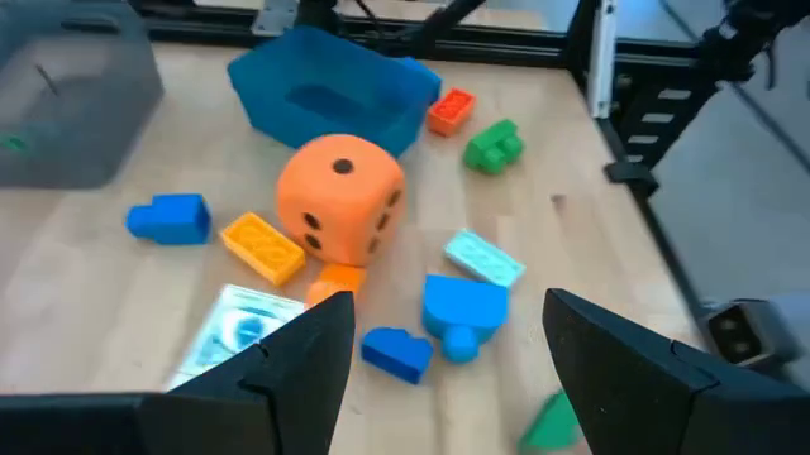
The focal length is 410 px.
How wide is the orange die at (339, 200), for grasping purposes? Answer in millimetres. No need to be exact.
91

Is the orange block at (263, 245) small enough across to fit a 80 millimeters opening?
Yes.

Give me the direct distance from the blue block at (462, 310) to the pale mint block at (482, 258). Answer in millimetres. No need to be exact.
70

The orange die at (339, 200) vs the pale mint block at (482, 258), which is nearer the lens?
orange die

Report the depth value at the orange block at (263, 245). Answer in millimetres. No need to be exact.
334

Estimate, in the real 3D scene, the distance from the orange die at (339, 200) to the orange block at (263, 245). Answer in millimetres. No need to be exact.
87

